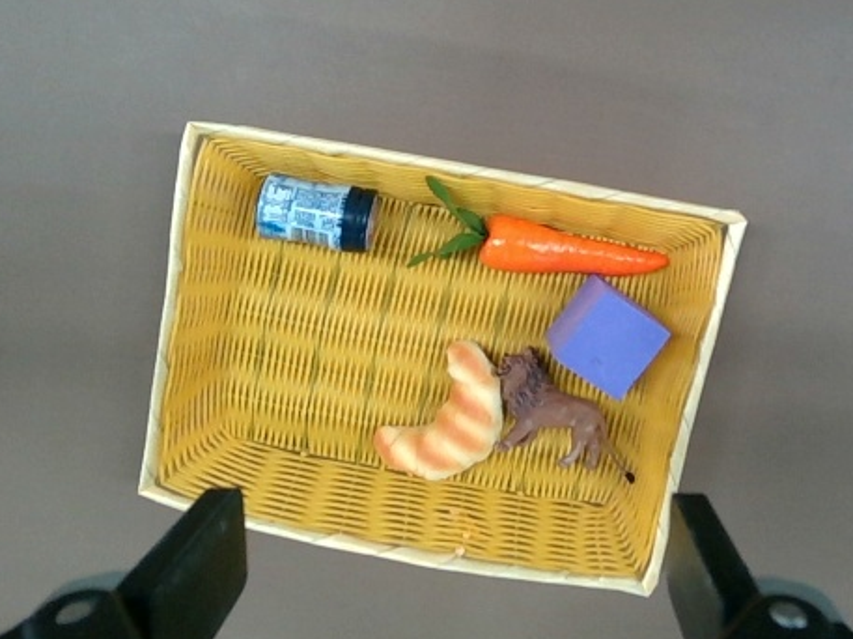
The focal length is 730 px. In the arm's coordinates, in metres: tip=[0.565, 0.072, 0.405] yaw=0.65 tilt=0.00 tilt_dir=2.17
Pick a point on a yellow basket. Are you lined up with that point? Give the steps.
Yellow basket: at (297, 346)
Spot straight below the gripper: (492, 270)
Gap right in the image ≈ -0.156 m
Gap up in the image ≈ -0.063 m
Image right, in the arm's axes = (cos(yaw), sin(yaw)) = (cos(0.65), sin(0.65)) = (0.796, 0.605)
Image up, in the arm's axes = (-sin(yaw), cos(yaw)) = (-0.605, 0.796)
Move = gap right × image right + gap up × image up = -0.156 × (0.796, 0.605) + (-0.063) × (-0.605, 0.796) = (-0.086, -0.145) m
Goal = tip + move = (0.565, 0.072) + (-0.086, -0.145) = (0.479, -0.073) m
Length of the move = √((-0.086)² + (-0.145)²) = 0.169 m
Lined up (within 0.02 m)? 0.169 ≥ 0.02, so no
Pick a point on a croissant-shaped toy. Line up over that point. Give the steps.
Croissant-shaped toy: at (439, 449)
Spot straight below the gripper: (492, 270)
Gap right in the image ≈ -0.043 m
Gap up in the image ≈ -0.136 m
Image right, in the arm's axes = (cos(yaw), sin(yaw)) = (cos(0.65), sin(0.65)) = (0.796, 0.605)
Image up, in the arm's axes = (-sin(yaw), cos(yaw)) = (-0.605, 0.796)
Move = gap right × image right + gap up × image up = -0.043 × (0.796, 0.605) + (-0.136) × (-0.605, 0.796) = (0.048, -0.134) m
Goal = tip + move = (0.565, 0.072) + (0.048, -0.134) = (0.613, -0.062) m
Length of the move = √(0.048² + (-0.134)²) = 0.142 m
Lined up before the move (within 0.02 m)? 0.142 ≥ 0.02, so no
